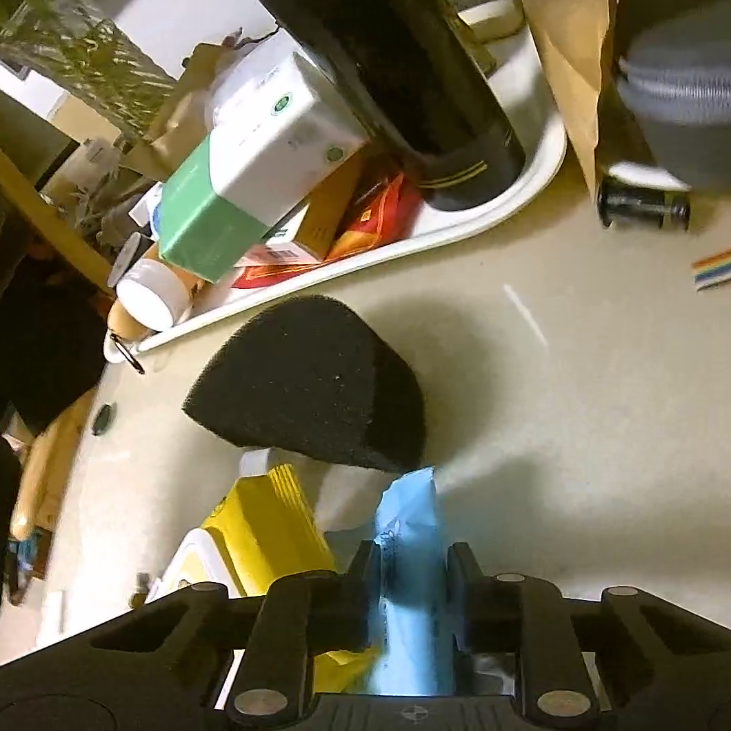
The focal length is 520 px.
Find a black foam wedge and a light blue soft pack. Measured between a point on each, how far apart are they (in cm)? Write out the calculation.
Black foam wedge: at (312, 384), depth ≈ 21.0 cm
Light blue soft pack: at (408, 574), depth ≈ 14.4 cm
Offset in the image plane ≈ 7.2 cm
Depth offset = 21.0 − 14.4 = 6.6 cm
Distance = √(offset in the image plane² + depth offset²) = √(7.2² + 6.6²) = 9.8 cm
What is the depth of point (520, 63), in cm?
29.5
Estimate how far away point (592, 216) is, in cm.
21.8
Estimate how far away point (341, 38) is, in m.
0.17
